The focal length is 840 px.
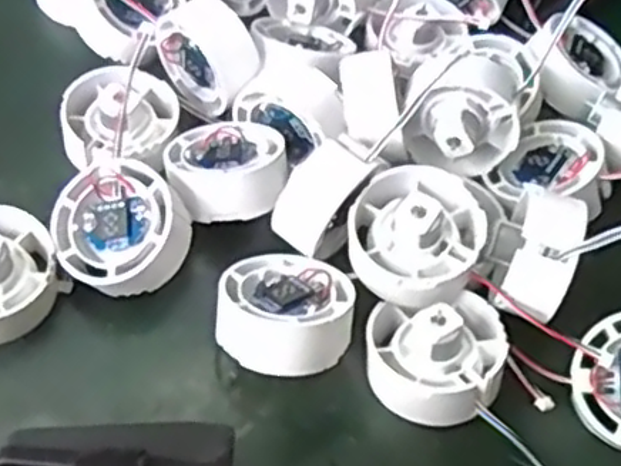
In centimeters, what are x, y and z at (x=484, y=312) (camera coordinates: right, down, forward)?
(7.2, 3.3, 35.4)

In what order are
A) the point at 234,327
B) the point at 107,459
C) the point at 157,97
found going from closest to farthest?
the point at 107,459
the point at 234,327
the point at 157,97

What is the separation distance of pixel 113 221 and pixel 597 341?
204 millimetres

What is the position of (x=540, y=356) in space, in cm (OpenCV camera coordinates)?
(9.3, 5.0, 35.0)

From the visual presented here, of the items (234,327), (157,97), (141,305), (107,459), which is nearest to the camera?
(107,459)

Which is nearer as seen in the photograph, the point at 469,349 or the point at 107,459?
the point at 107,459

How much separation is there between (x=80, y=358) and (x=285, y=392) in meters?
0.087

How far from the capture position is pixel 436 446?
34.8cm

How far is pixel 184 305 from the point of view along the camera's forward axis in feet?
1.194

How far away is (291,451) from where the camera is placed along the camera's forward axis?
33.5 centimetres

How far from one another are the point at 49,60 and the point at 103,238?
13.6 centimetres

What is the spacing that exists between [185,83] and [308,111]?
8.7cm

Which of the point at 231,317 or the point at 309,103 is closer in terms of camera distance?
the point at 231,317

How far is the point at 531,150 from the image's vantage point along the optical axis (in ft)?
1.338

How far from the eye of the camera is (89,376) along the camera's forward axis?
0.348 m

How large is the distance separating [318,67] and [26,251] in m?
0.156

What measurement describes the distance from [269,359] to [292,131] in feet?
0.377

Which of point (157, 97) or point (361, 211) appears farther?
point (157, 97)

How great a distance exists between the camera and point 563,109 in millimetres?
432

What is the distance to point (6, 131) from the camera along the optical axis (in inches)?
16.23

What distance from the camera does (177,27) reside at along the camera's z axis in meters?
0.401

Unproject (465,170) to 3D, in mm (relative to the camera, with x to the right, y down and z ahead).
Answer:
(73, -30, 406)

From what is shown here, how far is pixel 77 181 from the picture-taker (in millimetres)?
354
